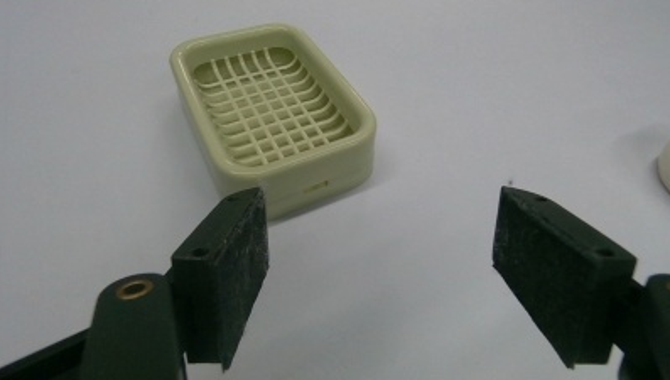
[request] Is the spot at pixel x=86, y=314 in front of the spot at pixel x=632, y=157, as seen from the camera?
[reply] yep
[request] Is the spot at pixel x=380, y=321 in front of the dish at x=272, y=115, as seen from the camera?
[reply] yep
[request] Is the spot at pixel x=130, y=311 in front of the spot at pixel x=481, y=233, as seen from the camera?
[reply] yep
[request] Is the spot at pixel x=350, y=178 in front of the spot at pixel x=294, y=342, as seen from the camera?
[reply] nope
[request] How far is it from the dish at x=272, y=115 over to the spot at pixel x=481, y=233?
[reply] 13 cm
